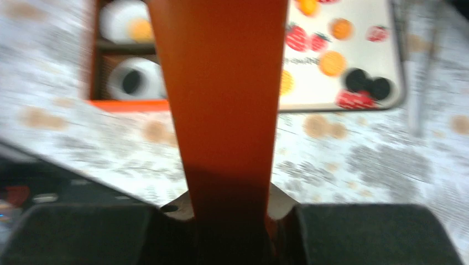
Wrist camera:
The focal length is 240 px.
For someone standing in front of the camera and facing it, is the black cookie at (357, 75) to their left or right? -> left
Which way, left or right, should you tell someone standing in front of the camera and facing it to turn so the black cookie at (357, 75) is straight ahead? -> left
